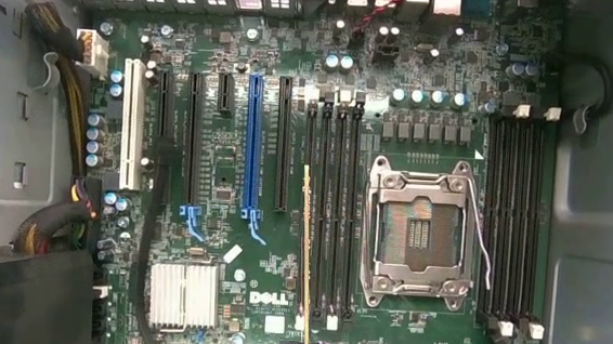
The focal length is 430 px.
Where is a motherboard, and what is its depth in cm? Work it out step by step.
Location: (382, 105)
Edges: (104, 207), (550, 211)
Size in the image = √((550 − 104)² + (211 − 207)²) = 446 px
True size ≈ 30.3 cm
Depth = focal length × true size ÷ size in the image = 430 × 30.3 ÷ 446 = 29.2 cm
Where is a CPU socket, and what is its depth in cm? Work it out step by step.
Location: (416, 252)
Edges: (415, 296), (421, 173)
Size in the image = √((421 − 415)² + (296 − 173)²) = 123 px
True size ≈ 8.3 cm
Depth = focal length × true size ÷ size in the image = 430 × 8.3 ÷ 123 = 29.0 cm
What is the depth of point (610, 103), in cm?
25.0
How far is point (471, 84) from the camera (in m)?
0.290
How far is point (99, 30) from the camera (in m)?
0.291
